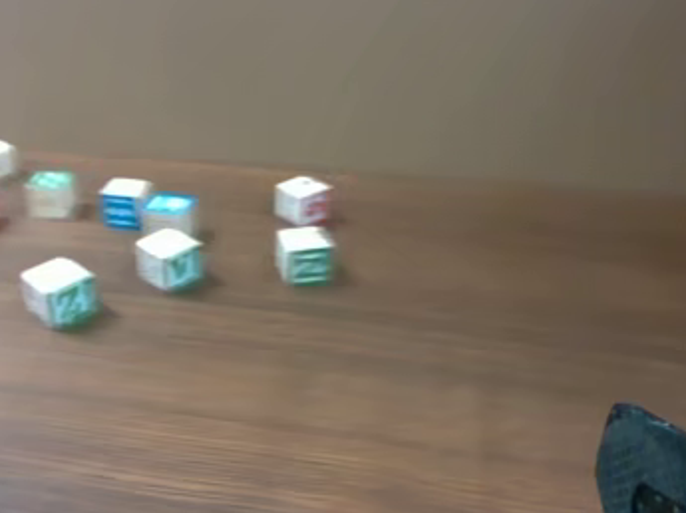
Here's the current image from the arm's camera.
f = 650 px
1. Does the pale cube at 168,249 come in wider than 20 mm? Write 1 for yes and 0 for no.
1
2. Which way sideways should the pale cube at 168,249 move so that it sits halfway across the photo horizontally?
right
